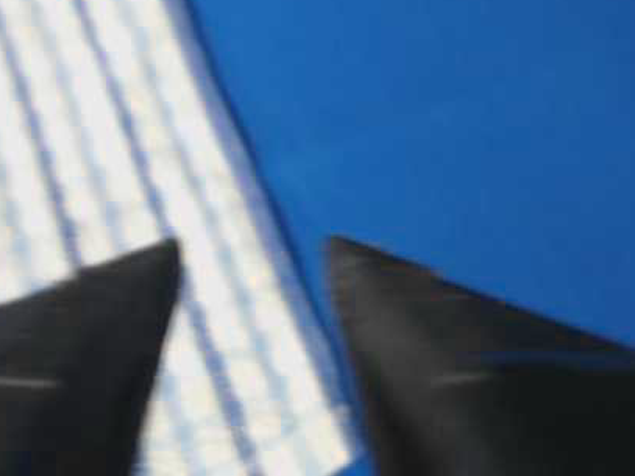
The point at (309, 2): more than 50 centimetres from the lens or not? nope
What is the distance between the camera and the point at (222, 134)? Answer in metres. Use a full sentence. The estimated depth of the point at (222, 134) from the camera is 0.306 metres.
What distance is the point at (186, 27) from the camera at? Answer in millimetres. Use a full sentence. Along the camera's viewing axis, the point at (186, 27) is 321 millimetres out.
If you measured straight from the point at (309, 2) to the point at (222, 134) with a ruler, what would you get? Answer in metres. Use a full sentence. The 3D distance between the point at (309, 2) and the point at (222, 134) comes to 0.058 metres.
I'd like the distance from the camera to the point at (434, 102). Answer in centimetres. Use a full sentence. The point at (434, 102) has a depth from the camera of 31.6 centimetres.
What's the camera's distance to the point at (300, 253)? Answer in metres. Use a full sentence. The depth of the point at (300, 253) is 0.291 metres.
